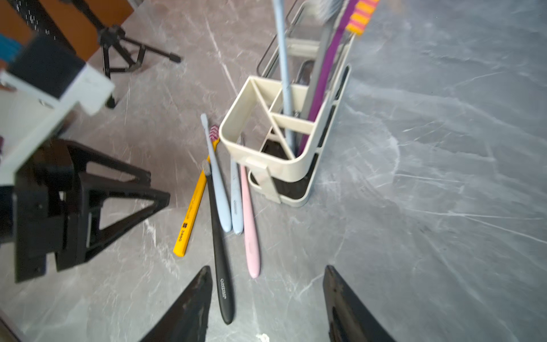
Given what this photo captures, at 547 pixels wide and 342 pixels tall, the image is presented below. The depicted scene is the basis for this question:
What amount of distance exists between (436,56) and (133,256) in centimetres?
51.8

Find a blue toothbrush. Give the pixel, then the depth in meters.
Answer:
(283, 74), 0.158 meters

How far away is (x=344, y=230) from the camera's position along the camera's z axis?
22.0 cm

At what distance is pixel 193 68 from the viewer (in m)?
0.401

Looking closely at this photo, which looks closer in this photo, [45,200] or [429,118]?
[45,200]

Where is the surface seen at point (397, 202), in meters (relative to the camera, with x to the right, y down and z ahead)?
(0.150, 0.038, 0.221)

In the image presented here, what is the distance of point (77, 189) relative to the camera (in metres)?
0.145

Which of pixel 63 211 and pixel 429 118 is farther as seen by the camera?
pixel 429 118

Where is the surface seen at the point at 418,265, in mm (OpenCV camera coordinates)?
(153, 93, 193)

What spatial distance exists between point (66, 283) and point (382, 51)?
0.573 m

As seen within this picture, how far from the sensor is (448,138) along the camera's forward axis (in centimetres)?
24.0

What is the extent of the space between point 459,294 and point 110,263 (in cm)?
39.9

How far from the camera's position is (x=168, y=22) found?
0.506 metres

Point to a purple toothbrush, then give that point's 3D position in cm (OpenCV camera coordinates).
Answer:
(329, 62), at (4.2, -6.6, 12.9)

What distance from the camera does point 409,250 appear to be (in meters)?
0.200

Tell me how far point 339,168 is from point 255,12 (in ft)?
1.328

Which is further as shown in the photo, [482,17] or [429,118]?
[482,17]

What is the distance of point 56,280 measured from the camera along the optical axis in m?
0.264

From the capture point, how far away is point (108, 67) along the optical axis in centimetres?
37.3
